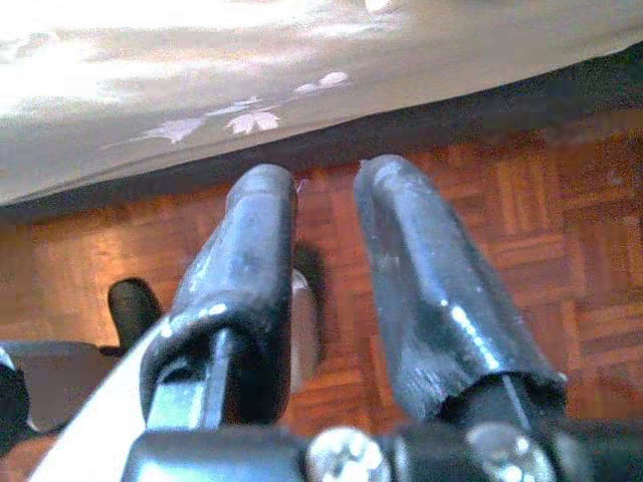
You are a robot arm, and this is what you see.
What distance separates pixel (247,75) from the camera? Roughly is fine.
The distance between the camera and pixel (247,75) comes out to 26 cm.
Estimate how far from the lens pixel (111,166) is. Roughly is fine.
The photo places pixel (111,166) at a depth of 32 cm.
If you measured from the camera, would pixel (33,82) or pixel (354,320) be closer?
Between pixel (33,82) and pixel (354,320), the one more in the foreground is pixel (33,82).
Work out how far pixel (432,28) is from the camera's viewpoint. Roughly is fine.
The camera sees pixel (432,28) at a depth of 25 cm.
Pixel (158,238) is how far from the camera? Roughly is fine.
From the viewpoint of this photo, pixel (158,238) is 65 cm away.
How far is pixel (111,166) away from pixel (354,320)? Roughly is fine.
The straight-line distance between pixel (111,166) and pixel (354,320) is 47 cm.
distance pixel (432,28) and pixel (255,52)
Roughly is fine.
The distance from pixel (432,28) to pixel (255,52) is 11 cm.
